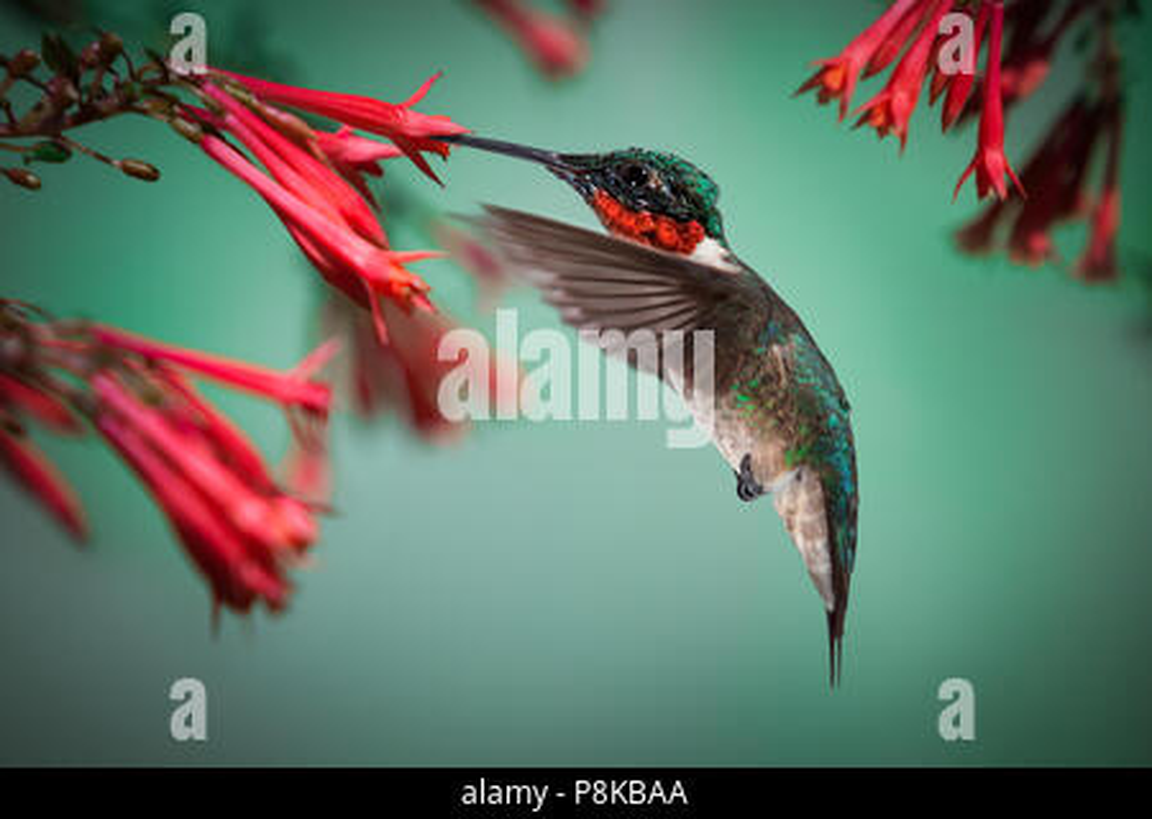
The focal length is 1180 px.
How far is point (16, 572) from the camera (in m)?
0.177
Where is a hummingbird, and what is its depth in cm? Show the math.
Location: (715, 298)
Endpoints: (469, 134), (853, 559)
Apparent size = √((853 − 469)² + (559 − 134)²) = 573 px
Physical size ≈ 7.6 cm
Distance = focal length × physical size ÷ apparent size = 1180 × 7.6 ÷ 573 = 15.7 cm
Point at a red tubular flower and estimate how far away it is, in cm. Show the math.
Location: (367, 116)
Endpoints: (218, 72), (467, 131)
Apparent size = √((467 − 218)² + (131 − 72)²) = 256 px
Physical size ≈ 3.1 cm
Distance = focal length × physical size ÷ apparent size = 1180 × 3.1 ÷ 256 = 14.3 cm
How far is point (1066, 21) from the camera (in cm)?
17.7
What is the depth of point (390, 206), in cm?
17.4
